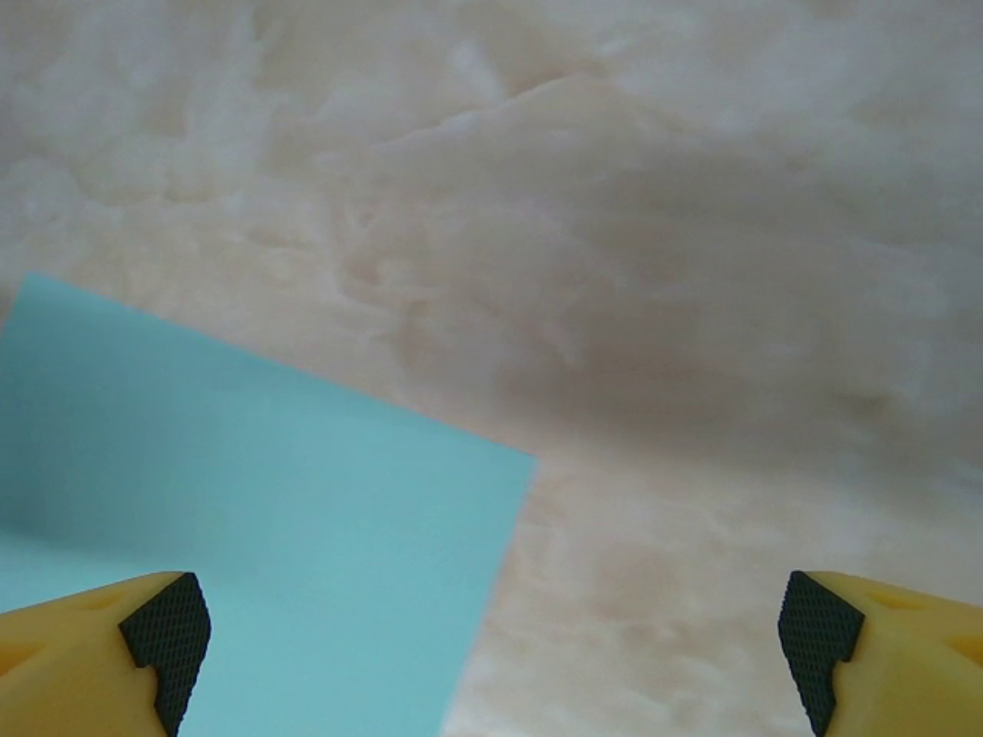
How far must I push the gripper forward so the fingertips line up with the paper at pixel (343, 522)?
About 0.080 m along the axis.
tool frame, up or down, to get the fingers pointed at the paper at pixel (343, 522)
You'd move down.
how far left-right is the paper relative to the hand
Roughly 0.046 m left.
